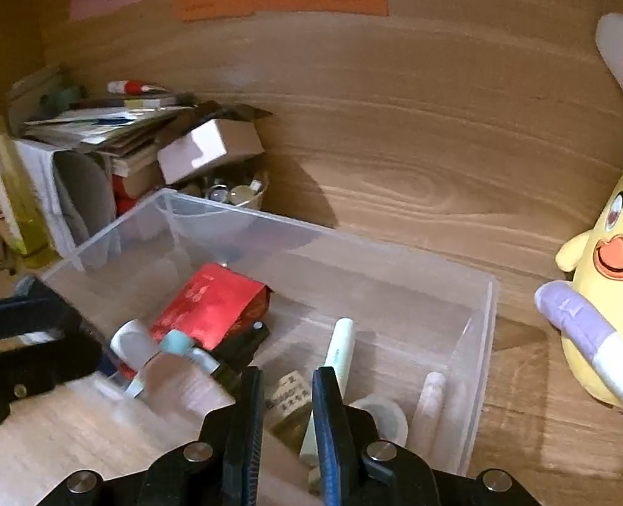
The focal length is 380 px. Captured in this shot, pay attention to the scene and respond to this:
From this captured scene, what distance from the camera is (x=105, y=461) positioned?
0.178m

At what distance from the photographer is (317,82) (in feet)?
1.019

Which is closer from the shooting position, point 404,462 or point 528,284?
point 404,462

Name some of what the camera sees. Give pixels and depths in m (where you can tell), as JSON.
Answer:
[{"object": "clear plastic bin", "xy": [480, 321]}, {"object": "mint-capped bottle", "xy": [178, 343]}, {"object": "red packet", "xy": [208, 303], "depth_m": 0.253}, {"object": "pale green tube", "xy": [339, 352], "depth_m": 0.228}]

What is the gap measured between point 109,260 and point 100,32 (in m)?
0.312

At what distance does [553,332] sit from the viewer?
265mm

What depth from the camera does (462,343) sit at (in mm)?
235

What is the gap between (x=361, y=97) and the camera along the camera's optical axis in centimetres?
30.4

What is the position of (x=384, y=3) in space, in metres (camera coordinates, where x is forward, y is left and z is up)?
(0.250, -0.061, 0.200)

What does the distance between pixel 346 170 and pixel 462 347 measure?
19.4 cm

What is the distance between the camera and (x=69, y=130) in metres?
0.279

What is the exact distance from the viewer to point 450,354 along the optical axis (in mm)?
244

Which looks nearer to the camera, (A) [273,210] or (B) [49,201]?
(B) [49,201]

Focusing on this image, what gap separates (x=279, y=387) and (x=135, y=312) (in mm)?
141

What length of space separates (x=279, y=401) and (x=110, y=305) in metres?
0.150

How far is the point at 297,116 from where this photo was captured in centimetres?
33.6

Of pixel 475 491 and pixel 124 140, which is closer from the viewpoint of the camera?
pixel 475 491

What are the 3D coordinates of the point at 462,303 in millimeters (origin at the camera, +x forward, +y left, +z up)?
(224, -95, -30)
